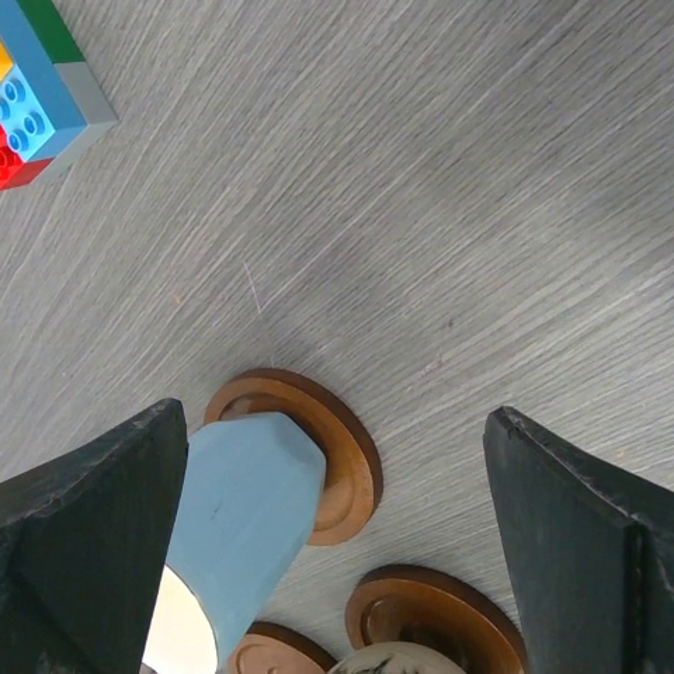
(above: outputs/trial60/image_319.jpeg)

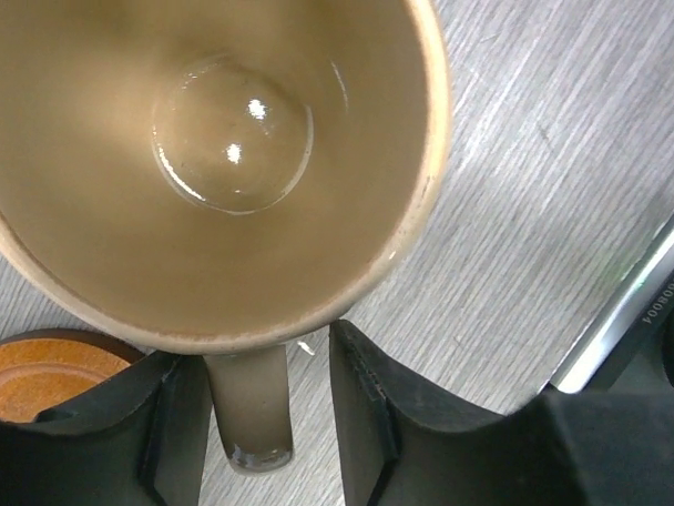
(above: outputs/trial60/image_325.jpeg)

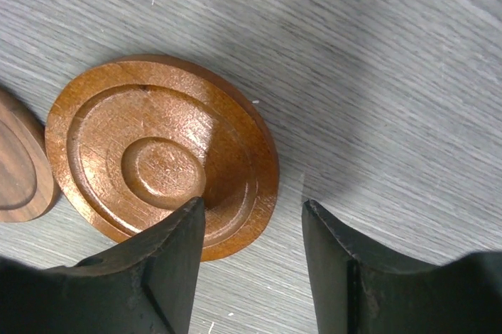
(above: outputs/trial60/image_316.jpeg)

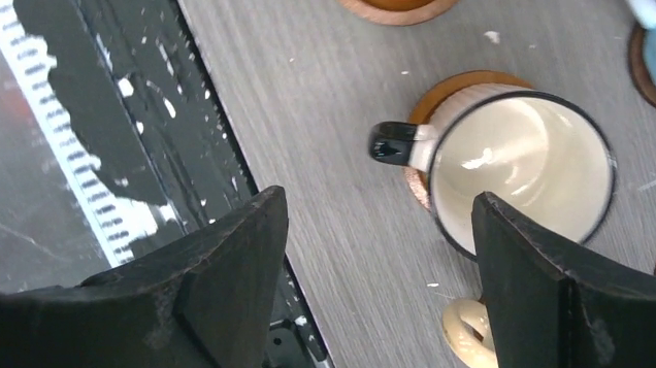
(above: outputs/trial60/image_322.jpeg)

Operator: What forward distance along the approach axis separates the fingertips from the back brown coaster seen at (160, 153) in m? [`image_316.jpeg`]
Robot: 0.016 meters.
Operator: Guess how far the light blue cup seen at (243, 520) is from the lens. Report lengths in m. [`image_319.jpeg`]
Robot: It's 0.252 meters away.
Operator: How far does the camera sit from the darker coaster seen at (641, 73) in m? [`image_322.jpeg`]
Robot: 0.291 meters or so.
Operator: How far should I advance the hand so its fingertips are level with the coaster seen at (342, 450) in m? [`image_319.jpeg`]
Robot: Around 0.076 meters forward.
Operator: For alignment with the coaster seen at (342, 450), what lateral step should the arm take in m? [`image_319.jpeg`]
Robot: It's 0.001 meters to the right.
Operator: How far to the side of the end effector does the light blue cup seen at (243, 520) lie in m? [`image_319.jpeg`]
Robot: 0.040 meters to the left, approximately.
